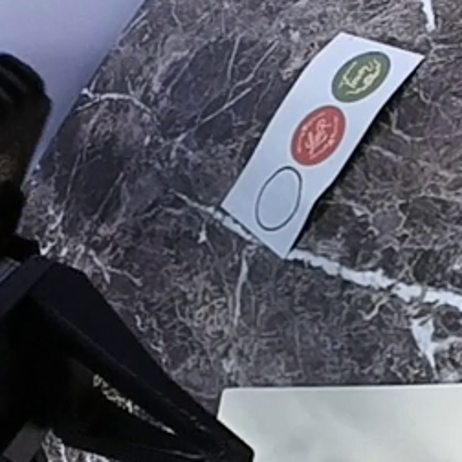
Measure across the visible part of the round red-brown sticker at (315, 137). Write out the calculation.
Real span ≈ 3.2 cm
Edges: (295, 159), (341, 112)
Apparent span = √((341 - 295)² + (159 - 112)²) = 66 px
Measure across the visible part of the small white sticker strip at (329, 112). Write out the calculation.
Real span ≈ 11.3 cm
Edges: (249, 230), (378, 43)
Apparent span = √((378 - 249)² + (230 - 43)²) = 227 px
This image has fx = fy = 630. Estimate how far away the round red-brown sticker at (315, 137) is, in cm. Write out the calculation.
Distance from the camera = focal length × real span / apparent span = 630 × 3.2 / 66 = 30.5 cm
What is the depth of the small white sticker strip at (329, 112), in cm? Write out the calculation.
Distance from the camera = focal length × real span / apparent span = 630 × 11.3 / 227 = 31.4 cm
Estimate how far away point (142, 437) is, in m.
0.19
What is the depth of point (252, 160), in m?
0.33
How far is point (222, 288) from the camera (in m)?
0.30
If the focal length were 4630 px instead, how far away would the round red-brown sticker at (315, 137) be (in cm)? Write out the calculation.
Distance from the camera = focal length × real span / apparent span = 4630 × 3.2 / 66 = 224.5 cm
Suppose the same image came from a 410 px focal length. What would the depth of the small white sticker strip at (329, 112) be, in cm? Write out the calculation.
Distance from the camera = focal length × real span / apparent span = 410 × 11.3 / 227 = 20.4 cm
